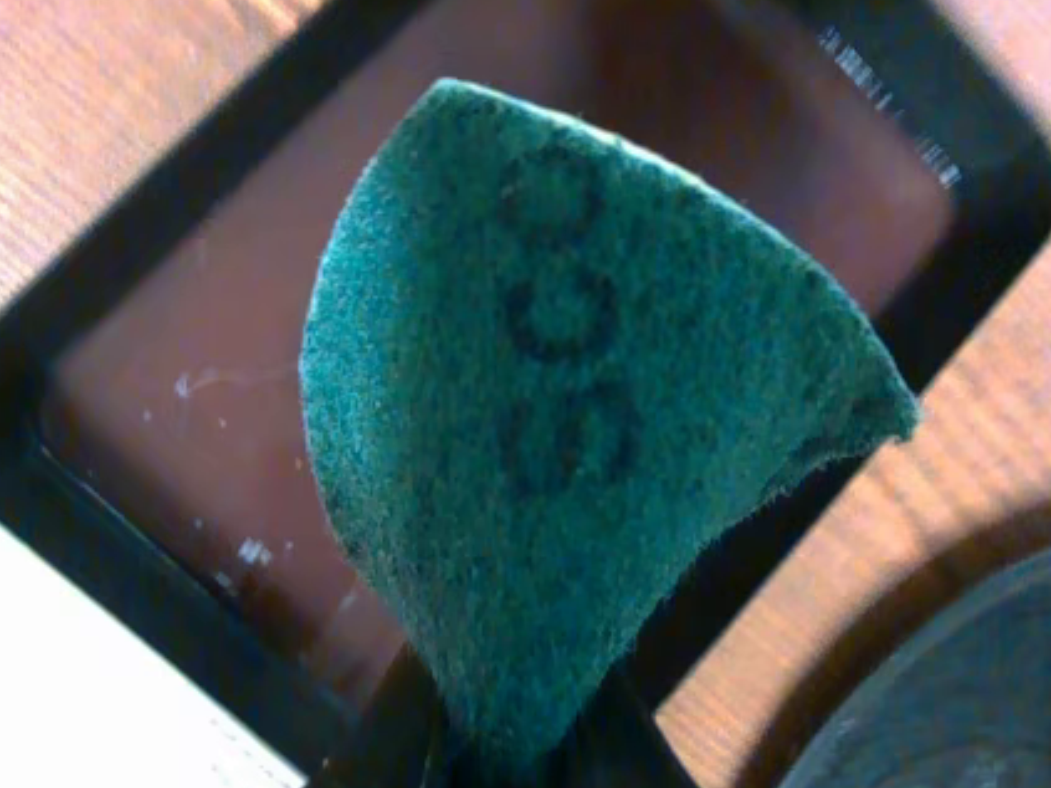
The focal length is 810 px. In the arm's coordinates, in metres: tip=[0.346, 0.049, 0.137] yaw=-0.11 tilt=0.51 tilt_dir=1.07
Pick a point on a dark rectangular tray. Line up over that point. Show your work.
Dark rectangular tray: at (28, 418)
Going straight down, the gripper lands at: (495, 654)
Error right in the picture: about -0.099 m
Error up in the picture: about 0.020 m
Picture right, in the arm's axes = (cos(yaw), sin(yaw)) = (cos(-0.11), sin(-0.11)) = (0.994, -0.110)
Picture up, in the arm's axes = (-sin(yaw), cos(yaw)) = (0.110, 0.994)
Move = error right * picture right + error up * picture up = -0.099 * (0.994, -0.110) + 0.020 * (0.110, 0.994) = (-0.096, 0.031) m
Target = tip + move = (0.346, 0.049) + (-0.096, 0.031) = (0.250, 0.080) m
Length of the move = sqrt((-0.096)^2 + 0.031^2) = 0.101 m
Lined up before moving (within 0.02 m)? 0.101 >= 0.02, so no
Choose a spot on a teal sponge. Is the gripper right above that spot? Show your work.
Teal sponge: at (570, 418)
Going straight down, the gripper lands at: (495, 654)
Error right in the picture: about 0.001 m
Error up in the picture: about 0.029 m
Picture right, in the arm's axes = (cos(yaw), sin(yaw)) = (cos(-0.11), sin(-0.11)) = (0.994, -0.110)
Picture up, in the arm's axes = (-sin(yaw), cos(yaw)) = (0.110, 0.994)
Move = error right * picture right + error up * picture up = 0.001 * (0.994, -0.110) + 0.029 * (0.110, 0.994) = (0.004, 0.029) m
Target = tip + move = (0.346, 0.049) + (0.004, 0.029) = (0.350, 0.078) m
Length of the move = sqrt(0.004^2 + 0.029^2) = 0.029 m
Lined up (within 0.02 m)? 0.029 >= 0.02, so no
